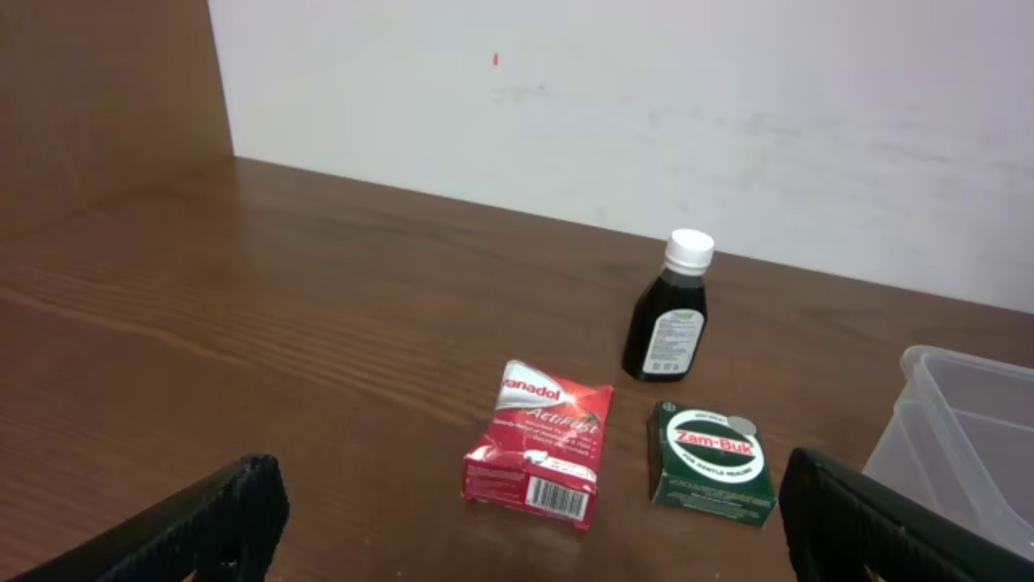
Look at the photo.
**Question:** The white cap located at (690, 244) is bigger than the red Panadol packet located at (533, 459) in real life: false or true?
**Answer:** False

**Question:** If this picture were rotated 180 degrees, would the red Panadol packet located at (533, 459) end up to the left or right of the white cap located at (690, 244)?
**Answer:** Right

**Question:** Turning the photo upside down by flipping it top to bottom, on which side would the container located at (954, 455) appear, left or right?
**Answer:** Right

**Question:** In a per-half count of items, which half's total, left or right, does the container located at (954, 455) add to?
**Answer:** Right

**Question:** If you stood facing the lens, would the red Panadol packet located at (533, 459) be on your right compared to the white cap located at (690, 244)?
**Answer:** Yes

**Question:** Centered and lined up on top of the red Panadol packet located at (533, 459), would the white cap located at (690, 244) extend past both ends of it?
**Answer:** No

